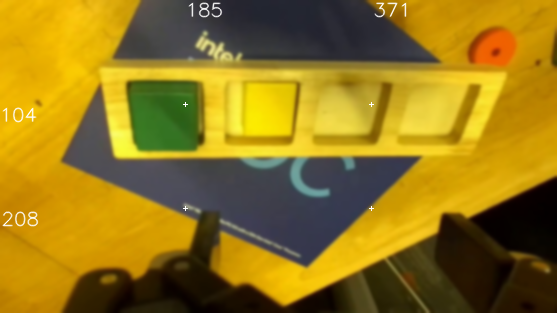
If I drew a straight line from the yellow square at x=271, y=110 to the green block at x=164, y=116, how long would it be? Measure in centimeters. Approx. 5.8 cm.
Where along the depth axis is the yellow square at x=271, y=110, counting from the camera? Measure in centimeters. Approx. 22.4 cm.
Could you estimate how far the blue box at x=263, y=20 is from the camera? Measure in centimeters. Approx. 21.0 cm.
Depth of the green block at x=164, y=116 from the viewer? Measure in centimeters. Approx. 20.4 cm.
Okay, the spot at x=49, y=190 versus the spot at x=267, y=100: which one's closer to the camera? The spot at x=267, y=100.
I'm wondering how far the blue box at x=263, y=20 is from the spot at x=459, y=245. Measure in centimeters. Approx. 13.9 cm.
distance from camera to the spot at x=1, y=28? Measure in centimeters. Approx. 30.5 cm.
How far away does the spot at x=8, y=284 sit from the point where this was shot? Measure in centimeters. Approx. 45.2 cm.
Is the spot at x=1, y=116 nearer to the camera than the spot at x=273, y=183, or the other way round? The spot at x=273, y=183.
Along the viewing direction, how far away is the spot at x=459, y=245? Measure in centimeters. Approx. 14.6 cm.
